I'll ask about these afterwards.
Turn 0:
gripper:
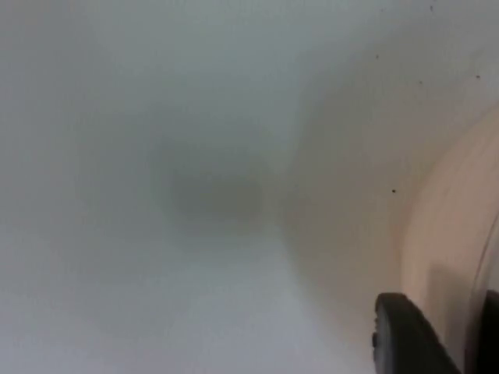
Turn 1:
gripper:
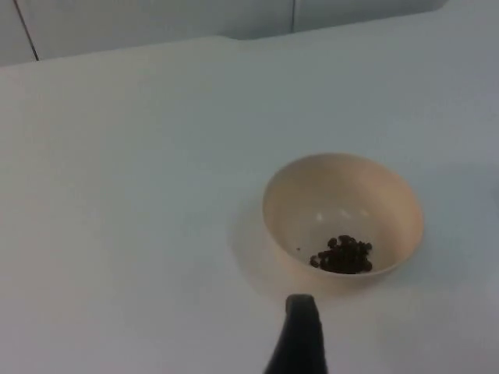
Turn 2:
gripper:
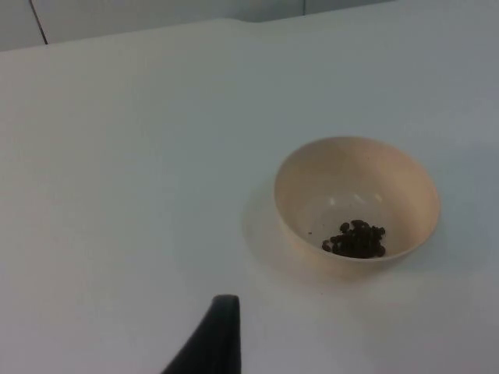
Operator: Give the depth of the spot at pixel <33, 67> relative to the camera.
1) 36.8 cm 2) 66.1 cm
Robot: 2
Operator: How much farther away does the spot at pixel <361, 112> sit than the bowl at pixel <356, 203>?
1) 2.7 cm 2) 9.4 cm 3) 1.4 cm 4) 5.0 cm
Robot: 2
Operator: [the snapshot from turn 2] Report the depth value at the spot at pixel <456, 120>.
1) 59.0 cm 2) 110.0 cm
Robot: 1
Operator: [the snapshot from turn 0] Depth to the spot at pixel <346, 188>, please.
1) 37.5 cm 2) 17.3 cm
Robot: 2
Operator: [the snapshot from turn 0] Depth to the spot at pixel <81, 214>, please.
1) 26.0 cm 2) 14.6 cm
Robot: 2
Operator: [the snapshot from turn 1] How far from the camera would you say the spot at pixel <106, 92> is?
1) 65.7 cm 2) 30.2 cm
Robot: 1
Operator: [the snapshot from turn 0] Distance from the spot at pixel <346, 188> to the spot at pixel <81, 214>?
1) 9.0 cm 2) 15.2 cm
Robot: 1
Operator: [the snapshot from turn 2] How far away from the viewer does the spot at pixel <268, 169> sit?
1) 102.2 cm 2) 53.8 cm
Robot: 2
